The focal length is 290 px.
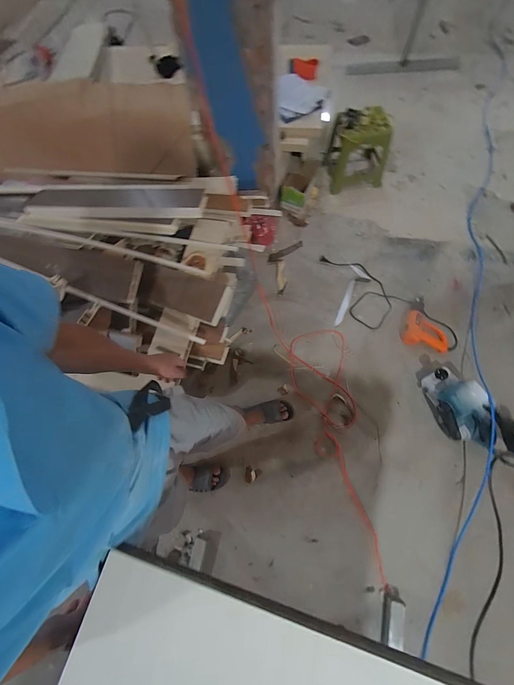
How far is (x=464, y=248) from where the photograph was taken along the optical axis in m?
1.610

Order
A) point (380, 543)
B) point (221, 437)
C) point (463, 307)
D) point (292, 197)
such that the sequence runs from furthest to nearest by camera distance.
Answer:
point (292, 197)
point (463, 307)
point (380, 543)
point (221, 437)

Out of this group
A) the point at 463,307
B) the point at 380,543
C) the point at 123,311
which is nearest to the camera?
the point at 123,311

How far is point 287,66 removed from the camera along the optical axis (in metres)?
1.629

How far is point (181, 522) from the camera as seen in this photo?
1242mm

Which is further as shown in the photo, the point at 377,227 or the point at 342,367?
the point at 377,227

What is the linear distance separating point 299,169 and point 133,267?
1566 millimetres

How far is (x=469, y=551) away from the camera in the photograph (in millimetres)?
1149

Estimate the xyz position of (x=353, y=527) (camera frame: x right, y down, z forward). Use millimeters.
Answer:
(392, 753, 1168)

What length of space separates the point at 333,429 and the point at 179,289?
0.892m

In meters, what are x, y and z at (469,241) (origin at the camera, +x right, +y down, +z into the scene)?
(1.212, -0.576, 1.635)

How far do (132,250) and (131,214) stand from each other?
0.594ft

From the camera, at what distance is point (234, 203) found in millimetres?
1269

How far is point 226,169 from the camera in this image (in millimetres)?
1529

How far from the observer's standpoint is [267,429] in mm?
1331

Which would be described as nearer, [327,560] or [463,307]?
[327,560]

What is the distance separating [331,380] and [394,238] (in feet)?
3.179

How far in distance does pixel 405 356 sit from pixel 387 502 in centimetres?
66.8

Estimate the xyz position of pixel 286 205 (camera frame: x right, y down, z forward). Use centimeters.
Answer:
(18.3, -83.7, 176.1)

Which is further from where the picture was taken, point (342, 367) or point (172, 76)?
point (172, 76)

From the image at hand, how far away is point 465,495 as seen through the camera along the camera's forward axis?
1.150 metres

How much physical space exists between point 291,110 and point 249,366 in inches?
56.59

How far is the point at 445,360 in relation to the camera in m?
1.379
